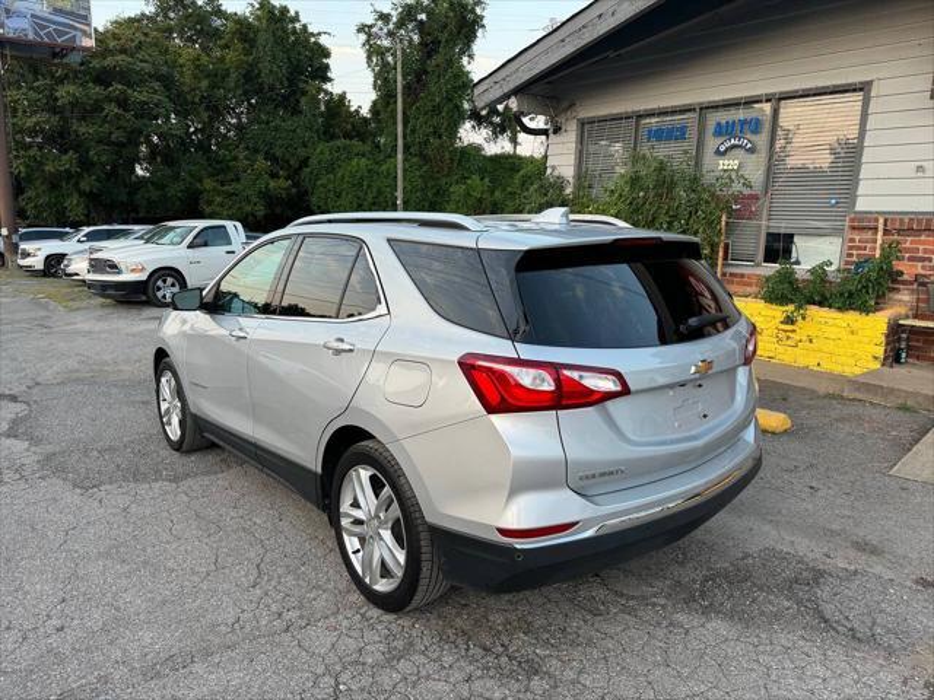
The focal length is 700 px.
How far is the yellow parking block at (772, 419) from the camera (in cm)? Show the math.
Endpoints: (756, 418), (792, 425)
True span: about 28.9 cm
Apparent span = sqrt((792 - 756)^2 + (425 - 418)^2) = 37 px
Distance = focal length * true span / apparent span = 700 * 28.9 / 37 = 546.8 cm
